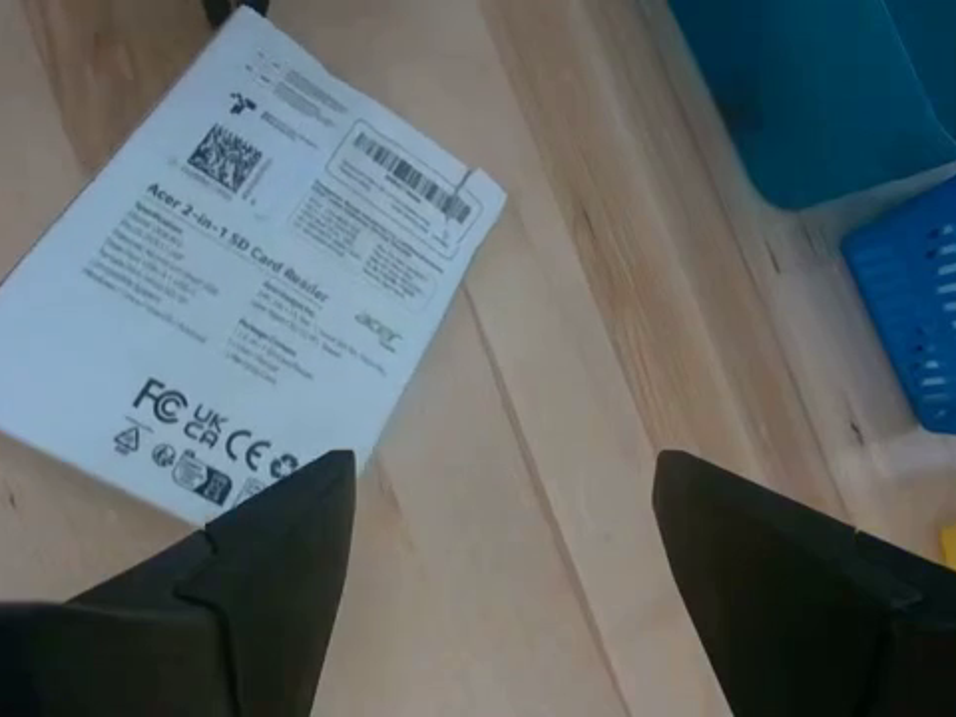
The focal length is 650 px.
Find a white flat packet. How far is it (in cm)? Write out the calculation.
Location: (216, 279)
Edge pixels: (101, 481), (369, 97)
Size in the image = √((369 − 101)² + (481 − 97)²) = 468 px
Physical size ≈ 11.4 cm
Depth = focal length × physical size ÷ size in the image = 650 × 11.4 ÷ 468 = 15.8 cm
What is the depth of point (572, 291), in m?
0.20
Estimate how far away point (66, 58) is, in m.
0.15
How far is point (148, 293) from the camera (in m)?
0.14
